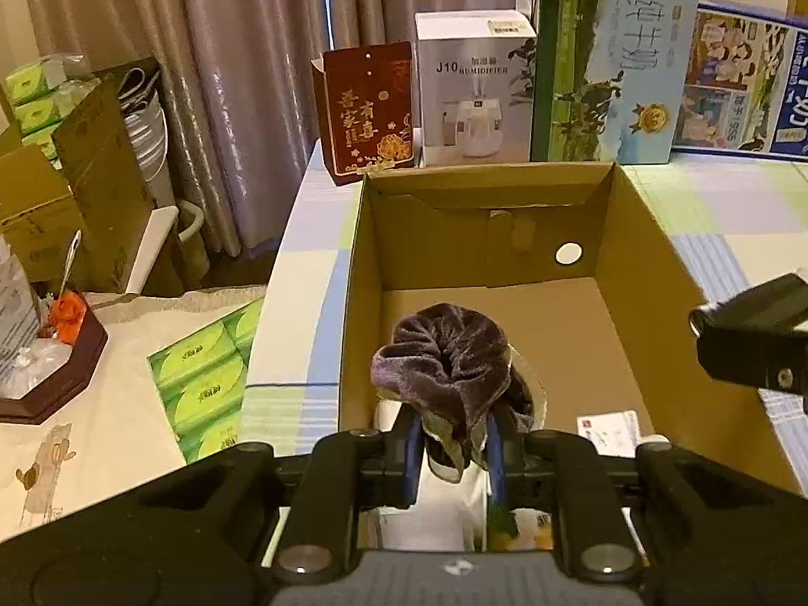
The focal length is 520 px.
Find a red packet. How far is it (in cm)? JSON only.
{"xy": [365, 103], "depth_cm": 57.2}
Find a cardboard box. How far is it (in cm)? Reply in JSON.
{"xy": [761, 72], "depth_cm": 60.2}
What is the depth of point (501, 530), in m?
0.279
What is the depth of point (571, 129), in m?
0.620
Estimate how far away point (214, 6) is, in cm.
121.5
